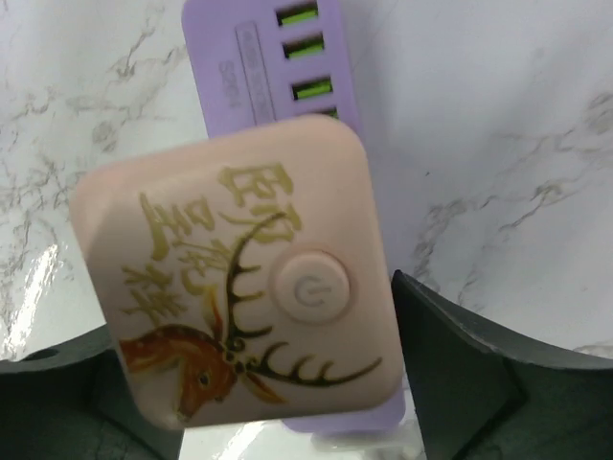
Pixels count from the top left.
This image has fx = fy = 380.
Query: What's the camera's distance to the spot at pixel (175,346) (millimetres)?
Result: approximately 73 mm
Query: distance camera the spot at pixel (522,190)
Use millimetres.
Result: approximately 136 mm
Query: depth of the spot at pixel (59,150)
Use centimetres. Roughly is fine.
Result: approximately 17 cm
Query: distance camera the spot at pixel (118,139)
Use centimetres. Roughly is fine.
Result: approximately 16 cm
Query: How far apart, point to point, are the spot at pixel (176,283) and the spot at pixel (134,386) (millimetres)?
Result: approximately 25 mm
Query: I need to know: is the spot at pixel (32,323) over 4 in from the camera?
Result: yes
